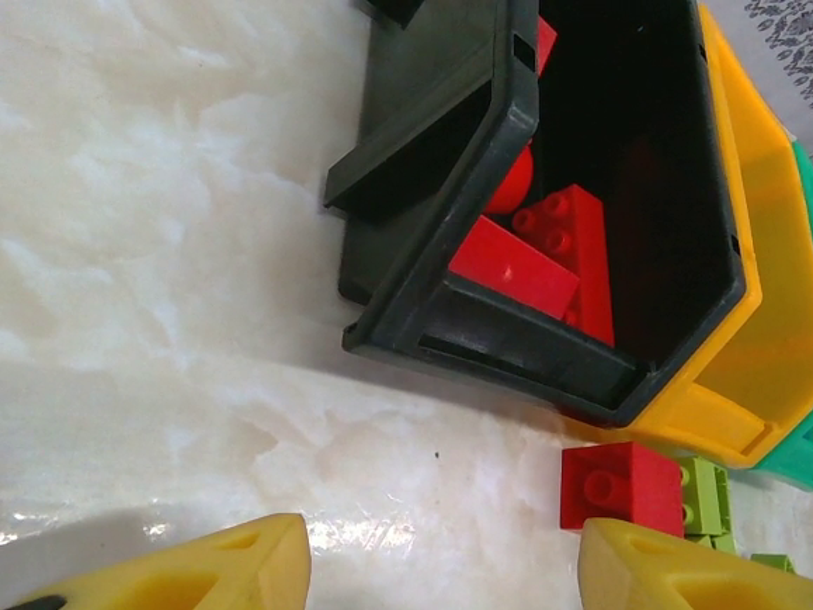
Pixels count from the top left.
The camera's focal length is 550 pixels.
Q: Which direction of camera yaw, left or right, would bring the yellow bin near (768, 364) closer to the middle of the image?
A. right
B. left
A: A
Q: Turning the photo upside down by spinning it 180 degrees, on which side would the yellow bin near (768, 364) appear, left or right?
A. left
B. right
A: A
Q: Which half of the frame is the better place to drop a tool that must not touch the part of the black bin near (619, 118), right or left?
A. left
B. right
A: A
